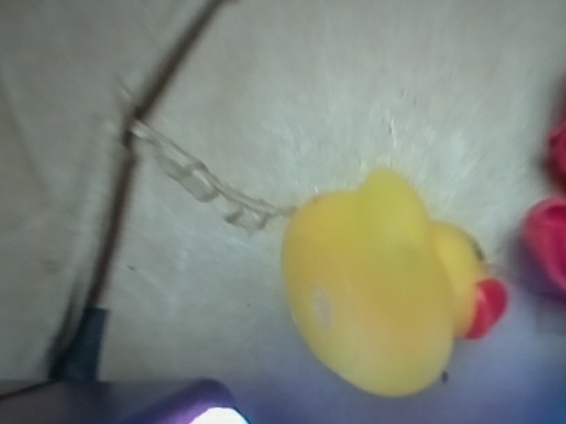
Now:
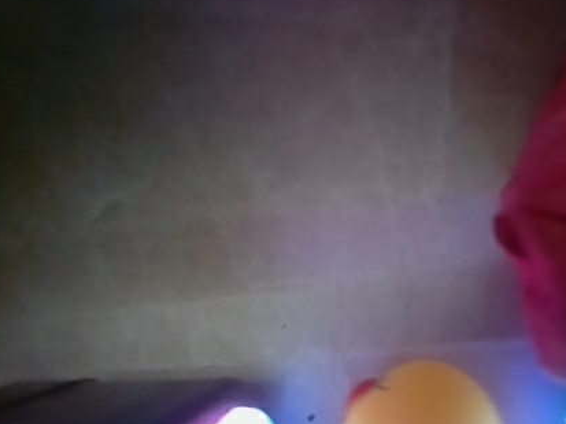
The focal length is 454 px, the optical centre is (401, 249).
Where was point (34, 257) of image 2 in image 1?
out of view
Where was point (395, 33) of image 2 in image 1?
out of view
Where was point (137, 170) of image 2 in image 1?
out of view
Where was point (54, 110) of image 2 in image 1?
out of view
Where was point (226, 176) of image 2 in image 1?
out of view
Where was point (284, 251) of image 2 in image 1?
out of view
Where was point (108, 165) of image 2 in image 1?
out of view
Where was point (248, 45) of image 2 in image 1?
out of view
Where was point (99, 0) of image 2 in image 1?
out of view
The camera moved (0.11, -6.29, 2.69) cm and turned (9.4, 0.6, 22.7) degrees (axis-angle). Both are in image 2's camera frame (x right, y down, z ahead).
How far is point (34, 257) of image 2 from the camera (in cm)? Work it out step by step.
Same point in image 1: out of view, so can't triangulate
Estimated depth: about 6.4 cm
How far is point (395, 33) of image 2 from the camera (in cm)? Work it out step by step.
Same point in image 1: out of view, so can't triangulate
Estimated depth: about 5.5 cm
